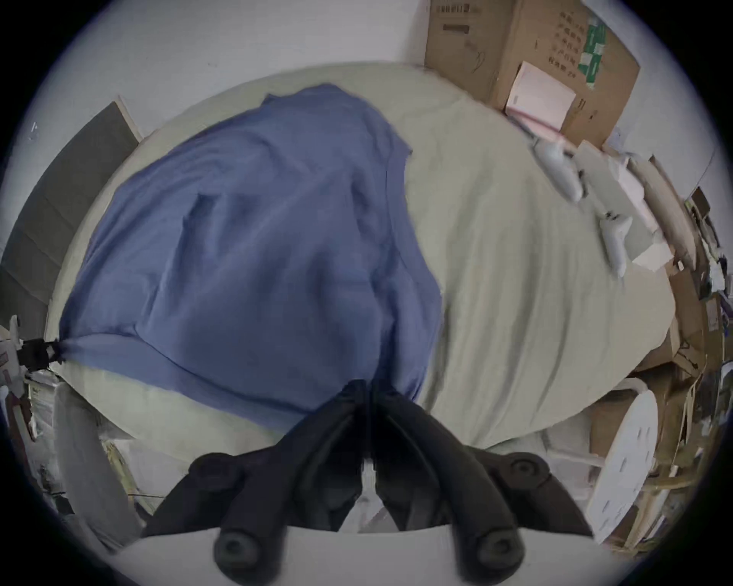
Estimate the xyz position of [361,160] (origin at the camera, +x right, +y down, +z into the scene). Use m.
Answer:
(-0.005, -0.140, 0.201)

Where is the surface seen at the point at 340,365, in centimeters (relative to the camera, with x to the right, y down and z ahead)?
(-1.7, 4.7, 13.5)

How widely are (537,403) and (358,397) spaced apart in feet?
0.470

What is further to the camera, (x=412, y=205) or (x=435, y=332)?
(x=412, y=205)

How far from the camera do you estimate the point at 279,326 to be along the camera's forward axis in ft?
0.476

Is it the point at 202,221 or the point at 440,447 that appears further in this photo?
the point at 202,221

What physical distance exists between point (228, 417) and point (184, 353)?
0.061 meters

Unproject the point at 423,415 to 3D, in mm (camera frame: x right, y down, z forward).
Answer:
(22, 47, 73)

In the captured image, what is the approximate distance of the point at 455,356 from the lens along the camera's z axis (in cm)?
13.3

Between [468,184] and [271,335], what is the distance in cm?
23.9

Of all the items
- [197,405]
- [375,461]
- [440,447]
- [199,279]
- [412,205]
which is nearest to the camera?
[440,447]

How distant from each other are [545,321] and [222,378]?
261 millimetres

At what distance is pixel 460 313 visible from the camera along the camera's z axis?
0.472ft

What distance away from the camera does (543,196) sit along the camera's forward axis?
0.676 ft

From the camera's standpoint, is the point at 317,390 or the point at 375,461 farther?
the point at 317,390

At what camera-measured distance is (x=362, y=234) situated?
0.170 m

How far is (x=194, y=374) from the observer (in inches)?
4.98

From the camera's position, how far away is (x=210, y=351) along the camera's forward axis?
13.2 cm

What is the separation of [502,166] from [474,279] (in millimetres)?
200

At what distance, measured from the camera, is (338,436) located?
2.55 inches

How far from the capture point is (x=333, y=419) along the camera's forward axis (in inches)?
2.79

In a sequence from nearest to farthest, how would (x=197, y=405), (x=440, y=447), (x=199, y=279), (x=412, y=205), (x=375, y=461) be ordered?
(x=440, y=447), (x=375, y=461), (x=197, y=405), (x=199, y=279), (x=412, y=205)

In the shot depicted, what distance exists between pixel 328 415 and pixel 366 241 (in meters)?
0.129
